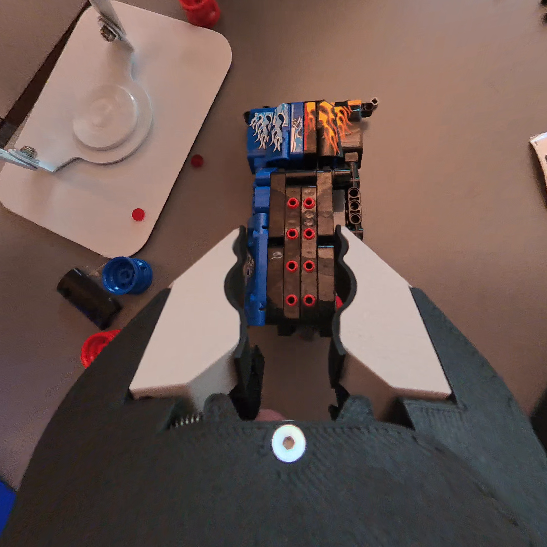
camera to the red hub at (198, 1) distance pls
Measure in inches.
Roughly 9.2in from the viewpoint.
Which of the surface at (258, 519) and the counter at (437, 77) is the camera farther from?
The counter at (437, 77) is further.
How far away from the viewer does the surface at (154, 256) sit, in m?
Somewhere near 0.239m.
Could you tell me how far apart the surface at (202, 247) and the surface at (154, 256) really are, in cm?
Just about 4.3cm.
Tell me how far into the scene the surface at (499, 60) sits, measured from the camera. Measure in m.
The depth is 0.192m.
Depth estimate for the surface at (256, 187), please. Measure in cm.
13.9cm.
